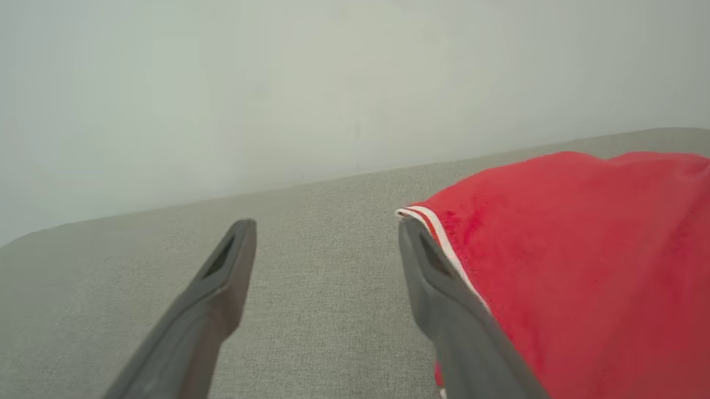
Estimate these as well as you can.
1. Estimate depth: point column 654, row 204. A rough figure will do. Say it as you would aloud.
Nineteen centimetres
2. Compare the depth of point column 290, row 6 and point column 387, row 332. Which is farther?
Point column 290, row 6
3. Quick one: depth of point column 323, row 340? A rough figure will do. Say it as you would aloud.
Twenty-five centimetres
4. Point column 277, row 170: how much farther than point column 643, row 59? A rough figure will do. Say it as you would aloud.
Fifteen centimetres
5. Kindly provide the distance between point column 323, row 340 and point column 654, row 204. A rough figure will do. Say it as you would aloud.
Twenty-one centimetres
